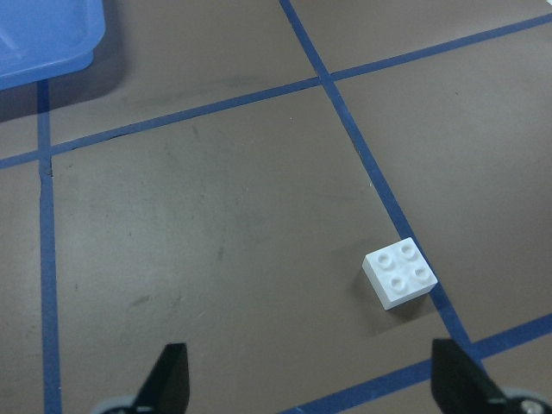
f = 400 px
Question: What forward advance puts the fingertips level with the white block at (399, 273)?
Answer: To be level with the white block at (399, 273), the gripper must still advance 81 mm.

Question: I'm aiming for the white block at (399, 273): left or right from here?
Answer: The white block at (399, 273) lies to the gripper's right.

